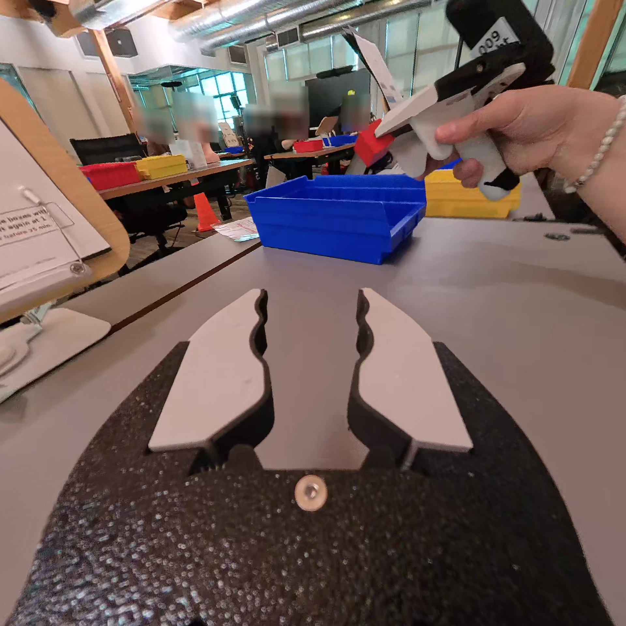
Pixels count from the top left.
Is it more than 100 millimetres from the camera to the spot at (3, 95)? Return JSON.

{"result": true}

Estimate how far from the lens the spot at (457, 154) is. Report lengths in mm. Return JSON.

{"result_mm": 287}

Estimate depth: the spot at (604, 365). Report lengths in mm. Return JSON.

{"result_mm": 232}

